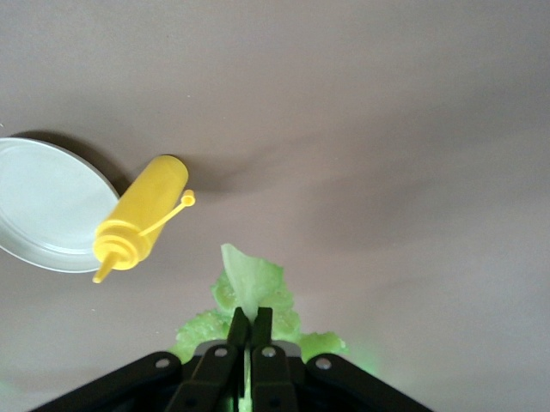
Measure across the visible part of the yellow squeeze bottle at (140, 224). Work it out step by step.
Actual span ≈ 4.7 cm
Edge pixels: (117, 204), (157, 239)
Apparent span = √((157 - 117)² + (239 - 204)²) = 53 px
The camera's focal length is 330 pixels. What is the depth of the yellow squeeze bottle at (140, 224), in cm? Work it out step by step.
Distance = focal length · actual span / apparent span = 330 · 4.7 / 53 = 29.3 cm
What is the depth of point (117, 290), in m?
0.518
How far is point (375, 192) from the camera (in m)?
0.401
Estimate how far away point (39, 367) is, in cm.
64.9
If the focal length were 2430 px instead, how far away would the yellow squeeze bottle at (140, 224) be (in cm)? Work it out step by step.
Distance = focal length · actual span / apparent span = 2430 · 4.7 / 53 = 215.5 cm
